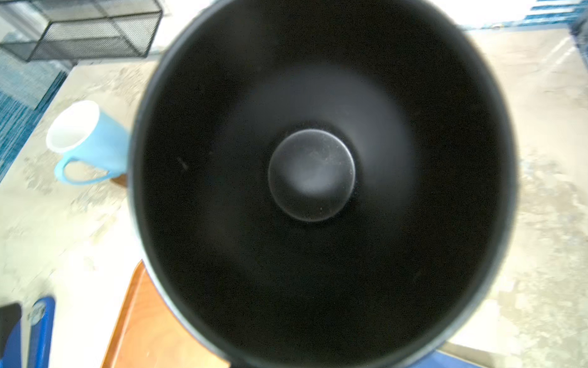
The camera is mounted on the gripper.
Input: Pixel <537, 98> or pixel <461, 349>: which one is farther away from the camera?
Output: The farther one is pixel <537, 98>.
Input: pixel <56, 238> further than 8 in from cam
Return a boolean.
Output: True
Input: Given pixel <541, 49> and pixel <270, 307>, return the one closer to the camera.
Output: Pixel <270, 307> is closer to the camera.
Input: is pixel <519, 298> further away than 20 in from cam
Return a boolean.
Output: False
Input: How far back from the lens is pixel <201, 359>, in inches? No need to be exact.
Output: 11 in.
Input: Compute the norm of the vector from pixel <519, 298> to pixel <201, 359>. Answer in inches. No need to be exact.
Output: Estimated: 16 in.
